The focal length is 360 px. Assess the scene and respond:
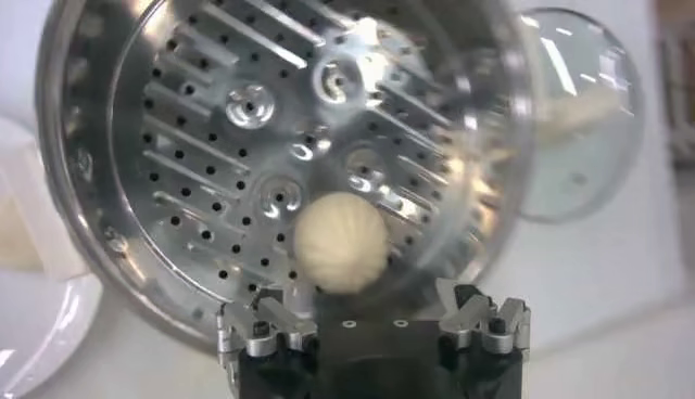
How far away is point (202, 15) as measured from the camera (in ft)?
0.802

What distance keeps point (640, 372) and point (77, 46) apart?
65.0cm

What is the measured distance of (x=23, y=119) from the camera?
1.128 feet

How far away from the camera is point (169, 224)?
0.807 feet

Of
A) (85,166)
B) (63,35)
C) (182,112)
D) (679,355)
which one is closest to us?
(63,35)

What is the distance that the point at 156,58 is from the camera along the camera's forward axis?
0.240 metres

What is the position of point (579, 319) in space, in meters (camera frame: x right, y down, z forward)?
(0.328, 0.162, 0.507)

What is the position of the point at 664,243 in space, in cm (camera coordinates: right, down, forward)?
(46.4, 5.5, 52.3)

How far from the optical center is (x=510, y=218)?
0.884 feet

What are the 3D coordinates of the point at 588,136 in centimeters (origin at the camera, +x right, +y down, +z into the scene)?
(31.8, -9.4, 47.5)

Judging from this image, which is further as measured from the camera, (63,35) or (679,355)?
(679,355)

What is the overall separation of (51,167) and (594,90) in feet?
1.887

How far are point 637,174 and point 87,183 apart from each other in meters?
0.632

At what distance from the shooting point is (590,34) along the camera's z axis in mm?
467

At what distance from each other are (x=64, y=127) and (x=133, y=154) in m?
0.045

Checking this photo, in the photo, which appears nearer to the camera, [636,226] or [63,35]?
[63,35]

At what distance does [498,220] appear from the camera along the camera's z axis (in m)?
0.269

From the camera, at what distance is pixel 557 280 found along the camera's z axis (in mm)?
494

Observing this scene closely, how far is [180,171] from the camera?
0.248 metres

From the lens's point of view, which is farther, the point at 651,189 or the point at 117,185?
the point at 651,189

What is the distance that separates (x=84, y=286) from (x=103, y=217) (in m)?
0.203

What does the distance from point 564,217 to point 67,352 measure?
612 millimetres

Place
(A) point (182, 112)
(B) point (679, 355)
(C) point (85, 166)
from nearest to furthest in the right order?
1. (C) point (85, 166)
2. (A) point (182, 112)
3. (B) point (679, 355)
